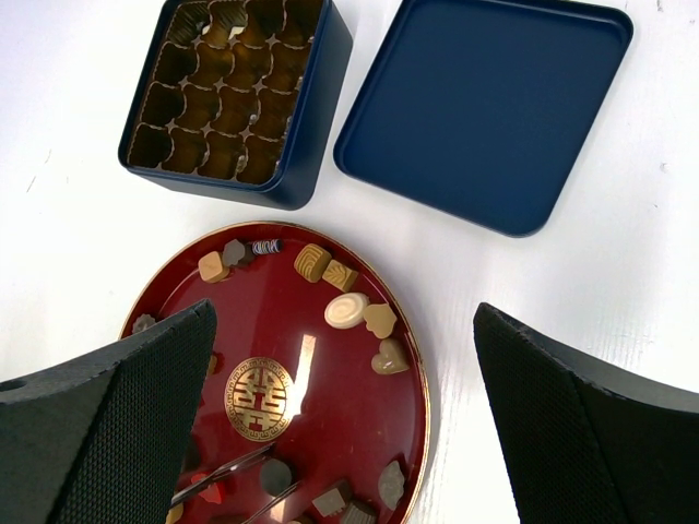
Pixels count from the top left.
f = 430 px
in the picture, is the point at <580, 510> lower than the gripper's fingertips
yes
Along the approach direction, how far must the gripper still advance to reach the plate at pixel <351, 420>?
36 mm
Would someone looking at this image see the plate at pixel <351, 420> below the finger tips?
yes
